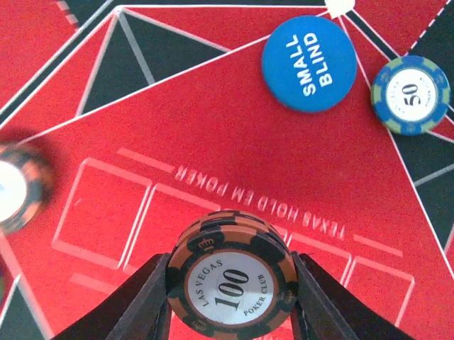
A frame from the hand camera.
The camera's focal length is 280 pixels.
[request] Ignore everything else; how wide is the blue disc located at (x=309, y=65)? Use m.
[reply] Close to 0.049 metres.
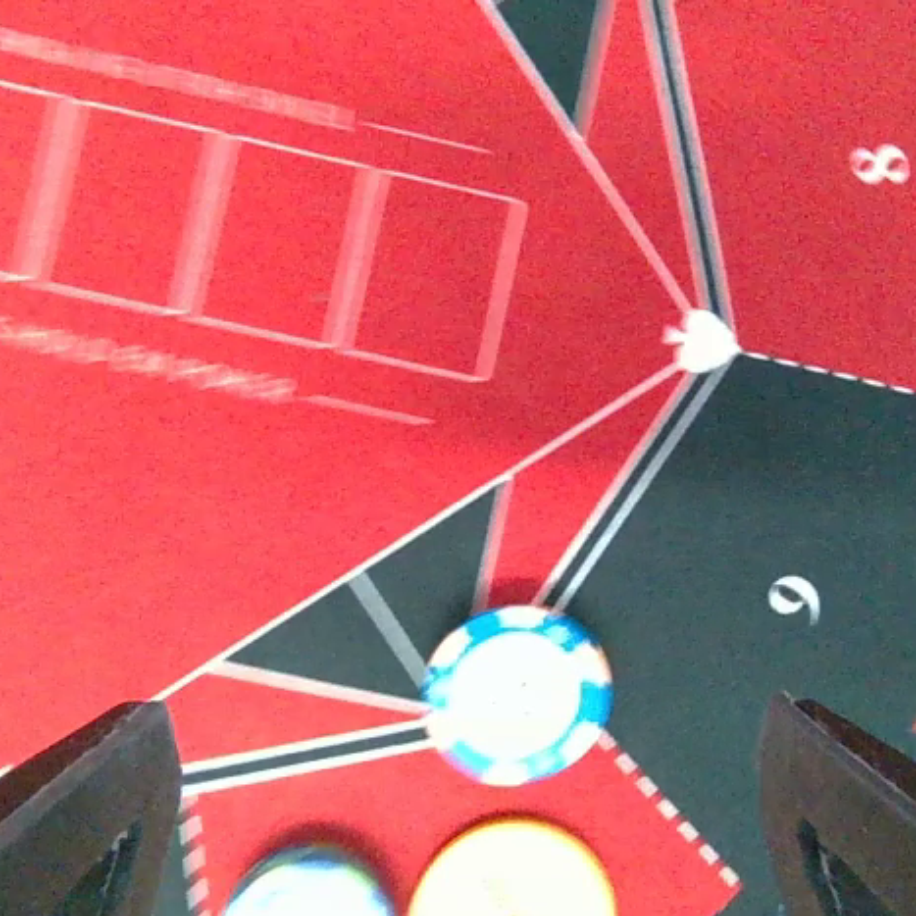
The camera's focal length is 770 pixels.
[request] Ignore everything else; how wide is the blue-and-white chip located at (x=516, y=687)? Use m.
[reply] Close to 0.044 metres.
